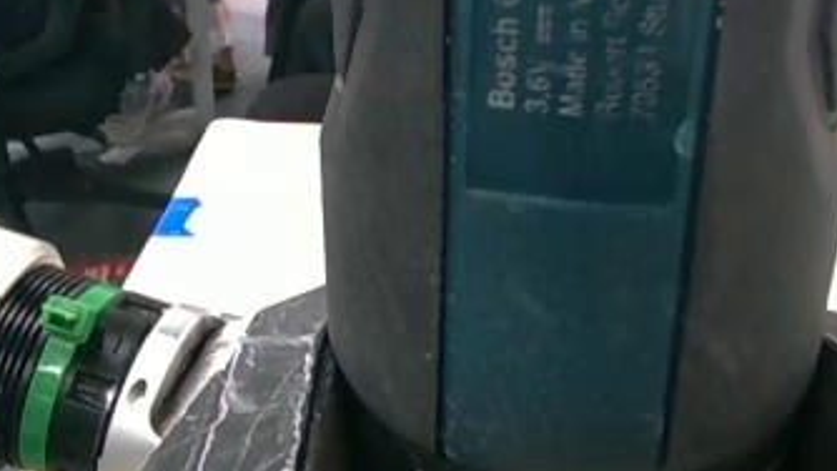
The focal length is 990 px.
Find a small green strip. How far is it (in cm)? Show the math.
Location: (66, 314)
Edges: (18, 461), (85, 291)
Span in the image = sqrt((85 - 18)^2 + (461 - 291)^2) = 183 px
Physical span: about 4.8 cm
Depth = focal length * physical span / span in the image = 990 * 4.8 / 183 = 26.0 cm
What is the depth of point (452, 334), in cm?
6.4
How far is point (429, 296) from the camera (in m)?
0.06
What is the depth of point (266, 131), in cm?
62.4
